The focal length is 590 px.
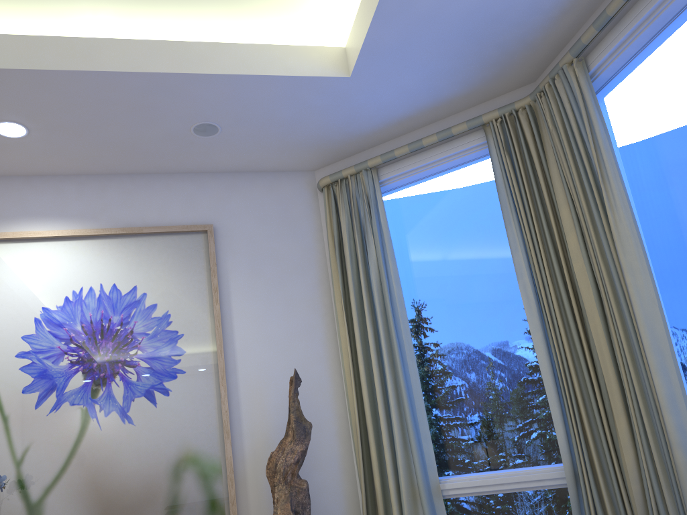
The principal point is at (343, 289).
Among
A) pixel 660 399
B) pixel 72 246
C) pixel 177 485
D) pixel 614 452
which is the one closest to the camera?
pixel 660 399

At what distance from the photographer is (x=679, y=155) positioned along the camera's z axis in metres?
2.07

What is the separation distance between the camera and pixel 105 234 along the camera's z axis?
289 centimetres

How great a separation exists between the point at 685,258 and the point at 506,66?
3.65 ft

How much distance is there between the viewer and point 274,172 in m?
3.23

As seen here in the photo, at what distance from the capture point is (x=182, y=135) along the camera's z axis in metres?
2.76

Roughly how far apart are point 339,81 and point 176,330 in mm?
1376

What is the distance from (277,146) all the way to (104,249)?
99cm

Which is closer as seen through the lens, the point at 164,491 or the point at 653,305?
the point at 653,305

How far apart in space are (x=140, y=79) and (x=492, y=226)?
1.65 meters

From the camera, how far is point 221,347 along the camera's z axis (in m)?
2.86

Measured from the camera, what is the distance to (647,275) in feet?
6.97

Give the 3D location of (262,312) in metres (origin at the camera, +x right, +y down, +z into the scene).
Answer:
(-0.41, 0.11, 2.98)

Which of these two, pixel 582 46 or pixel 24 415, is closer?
pixel 582 46

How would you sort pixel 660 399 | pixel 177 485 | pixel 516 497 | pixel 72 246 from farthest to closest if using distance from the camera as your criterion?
1. pixel 72 246
2. pixel 177 485
3. pixel 516 497
4. pixel 660 399

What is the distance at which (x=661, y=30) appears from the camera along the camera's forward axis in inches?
83.0

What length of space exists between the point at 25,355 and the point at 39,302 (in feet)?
0.83

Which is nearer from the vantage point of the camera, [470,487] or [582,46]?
[582,46]

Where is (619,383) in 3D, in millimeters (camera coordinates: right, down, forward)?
(1045, 355, 2248)

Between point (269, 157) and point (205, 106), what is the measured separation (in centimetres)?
56

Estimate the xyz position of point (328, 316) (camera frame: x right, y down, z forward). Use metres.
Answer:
(-0.08, 0.14, 3.06)

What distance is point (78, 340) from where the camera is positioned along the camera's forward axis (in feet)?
8.99

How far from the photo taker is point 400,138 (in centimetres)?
304
